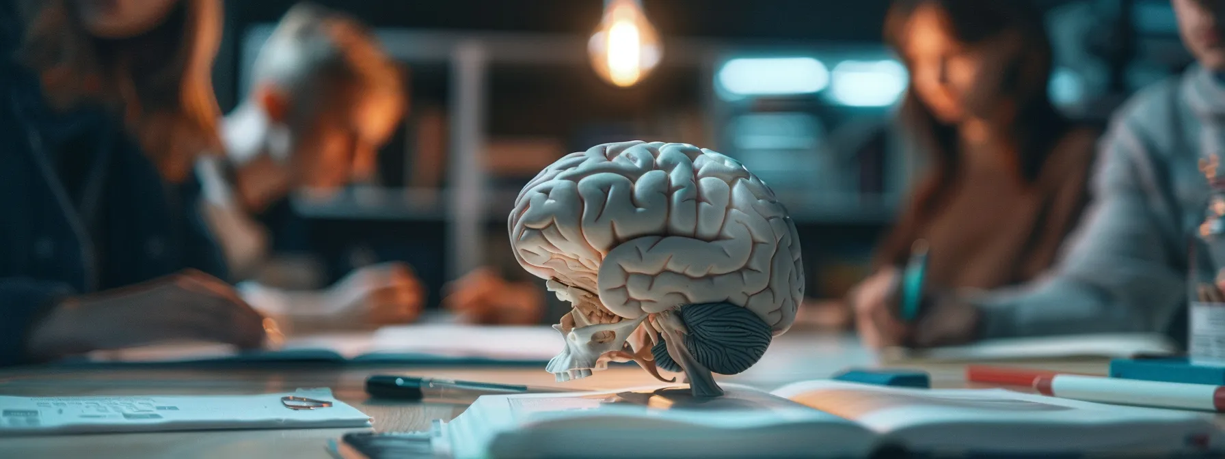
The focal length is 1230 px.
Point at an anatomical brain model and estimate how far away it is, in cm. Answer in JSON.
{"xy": [660, 261], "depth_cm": 56.8}
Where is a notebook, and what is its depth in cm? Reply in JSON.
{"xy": [371, 349], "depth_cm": 97.1}
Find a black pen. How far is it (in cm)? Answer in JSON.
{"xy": [445, 389], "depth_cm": 72.2}
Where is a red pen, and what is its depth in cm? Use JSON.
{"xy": [1006, 375], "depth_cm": 75.8}
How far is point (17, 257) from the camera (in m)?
0.94
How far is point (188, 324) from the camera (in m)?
0.89
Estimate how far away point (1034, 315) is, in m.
1.07
